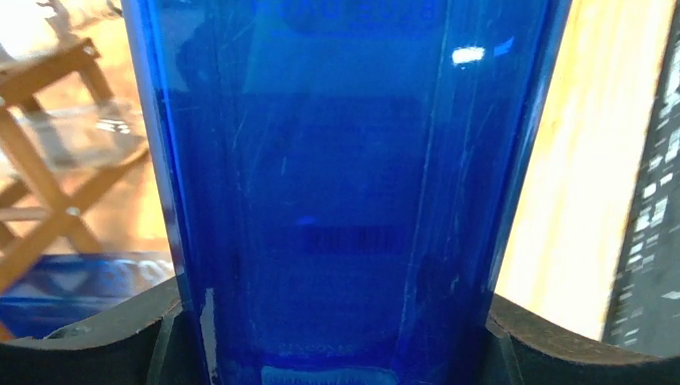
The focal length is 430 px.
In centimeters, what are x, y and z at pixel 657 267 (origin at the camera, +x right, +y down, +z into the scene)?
(21.4, 5.0, 28.9)

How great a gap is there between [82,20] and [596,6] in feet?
1.296

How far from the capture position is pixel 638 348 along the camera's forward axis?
0.934 ft

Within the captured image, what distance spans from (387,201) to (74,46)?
414 millimetres

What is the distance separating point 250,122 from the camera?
2.65 inches

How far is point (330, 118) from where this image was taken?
0.220 feet

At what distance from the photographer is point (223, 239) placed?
0.251 feet

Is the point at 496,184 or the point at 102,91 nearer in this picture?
the point at 496,184

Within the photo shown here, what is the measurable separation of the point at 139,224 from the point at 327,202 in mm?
436

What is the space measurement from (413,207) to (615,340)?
296mm

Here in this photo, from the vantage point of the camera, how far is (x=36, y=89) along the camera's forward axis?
350 mm

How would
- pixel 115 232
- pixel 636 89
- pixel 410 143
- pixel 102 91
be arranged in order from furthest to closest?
pixel 115 232
pixel 102 91
pixel 636 89
pixel 410 143

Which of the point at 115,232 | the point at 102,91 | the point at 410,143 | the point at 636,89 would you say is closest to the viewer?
the point at 410,143

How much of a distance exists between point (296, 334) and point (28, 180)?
365mm

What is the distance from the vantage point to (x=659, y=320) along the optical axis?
0.284 meters

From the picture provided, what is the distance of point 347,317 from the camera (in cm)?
8.3

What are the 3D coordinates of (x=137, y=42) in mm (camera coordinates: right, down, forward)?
(-30, -22, 63)

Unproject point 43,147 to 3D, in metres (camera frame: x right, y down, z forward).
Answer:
(-0.260, -0.039, 0.375)

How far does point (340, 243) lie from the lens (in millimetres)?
76

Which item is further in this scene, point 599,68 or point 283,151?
point 599,68

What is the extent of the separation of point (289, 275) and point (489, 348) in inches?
1.54

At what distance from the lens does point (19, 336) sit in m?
0.343
